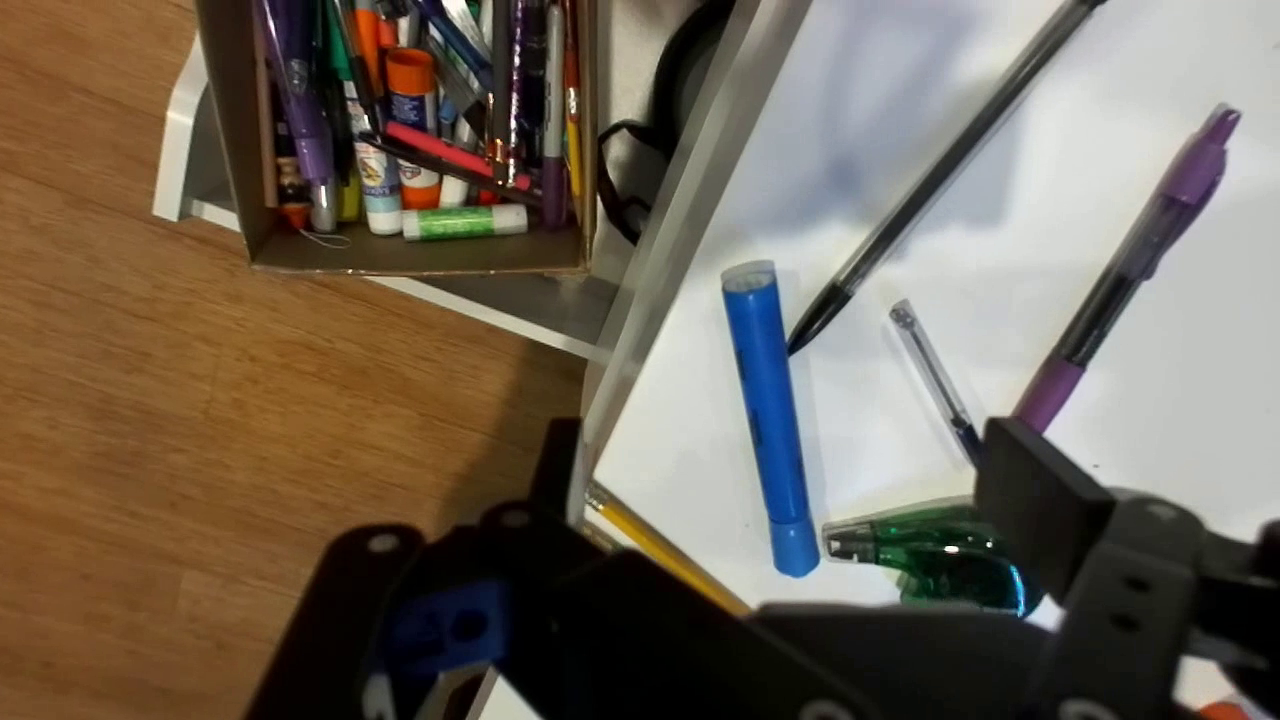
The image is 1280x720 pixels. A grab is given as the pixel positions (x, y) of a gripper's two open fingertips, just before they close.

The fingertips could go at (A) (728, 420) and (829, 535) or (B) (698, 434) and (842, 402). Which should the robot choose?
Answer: B

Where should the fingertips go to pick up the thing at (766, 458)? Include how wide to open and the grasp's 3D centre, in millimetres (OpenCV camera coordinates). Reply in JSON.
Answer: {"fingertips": [[718, 437], [825, 417]], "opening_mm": 38, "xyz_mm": [45, 22, 261]}

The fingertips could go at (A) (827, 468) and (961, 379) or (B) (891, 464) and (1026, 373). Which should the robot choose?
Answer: B

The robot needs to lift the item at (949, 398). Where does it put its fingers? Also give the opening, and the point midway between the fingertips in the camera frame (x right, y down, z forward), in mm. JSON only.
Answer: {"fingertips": [[943, 478], [965, 323]], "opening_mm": 61, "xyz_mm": [110, 14, 261]}

